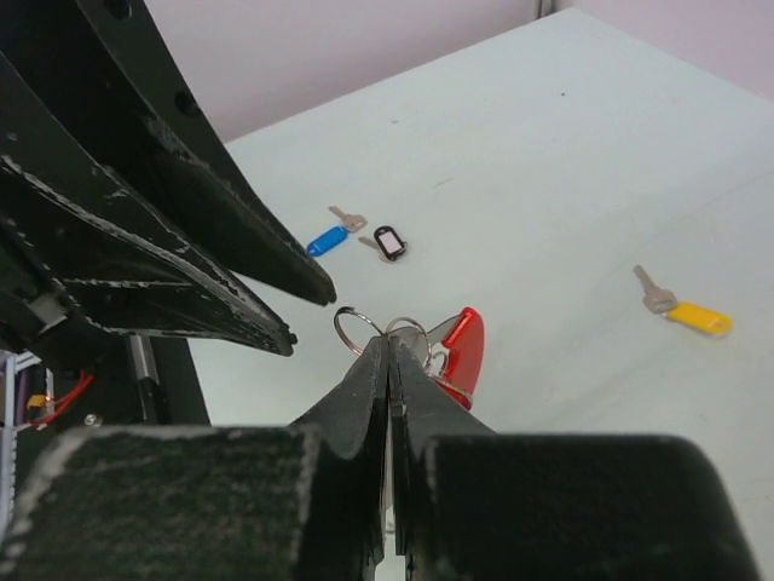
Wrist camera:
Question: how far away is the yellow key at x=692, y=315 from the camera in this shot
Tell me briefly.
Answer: 38.6 centimeters or so.

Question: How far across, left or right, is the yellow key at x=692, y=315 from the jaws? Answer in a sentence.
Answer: I'd say 24.8 centimeters right.

